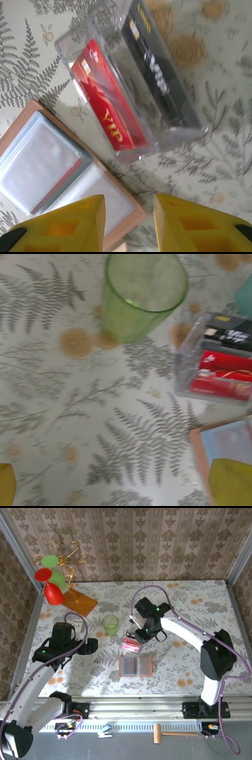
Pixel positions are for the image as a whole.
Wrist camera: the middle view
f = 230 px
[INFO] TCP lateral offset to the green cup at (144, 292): Right 0.043 m
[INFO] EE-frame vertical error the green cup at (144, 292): Up 0.052 m
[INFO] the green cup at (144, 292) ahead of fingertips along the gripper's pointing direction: 0.242 m
